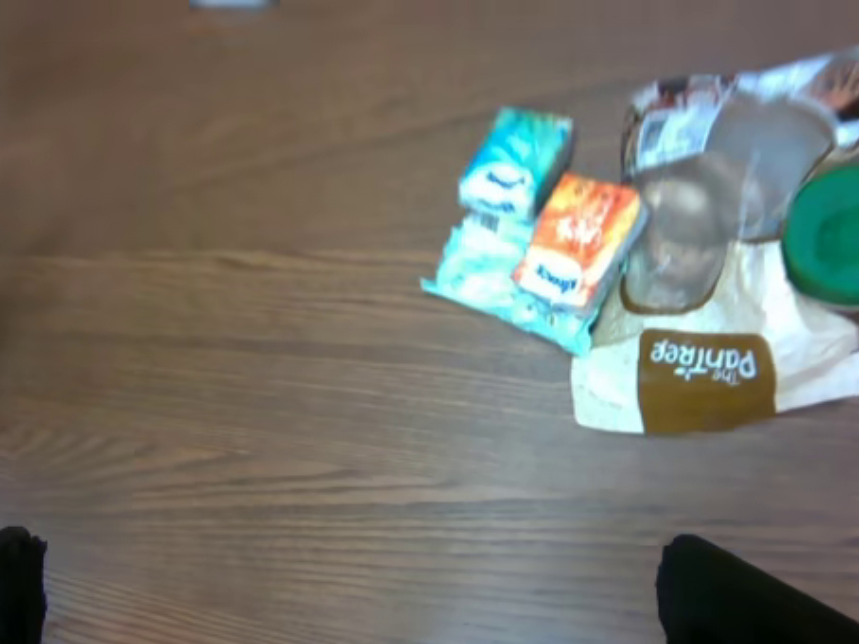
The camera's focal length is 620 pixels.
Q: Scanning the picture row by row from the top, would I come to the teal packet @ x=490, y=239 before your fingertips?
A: yes
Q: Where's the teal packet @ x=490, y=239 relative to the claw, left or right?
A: right
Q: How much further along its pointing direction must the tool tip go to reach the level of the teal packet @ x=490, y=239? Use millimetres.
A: approx. 328 mm
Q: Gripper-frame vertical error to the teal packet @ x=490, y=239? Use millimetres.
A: 39 mm down
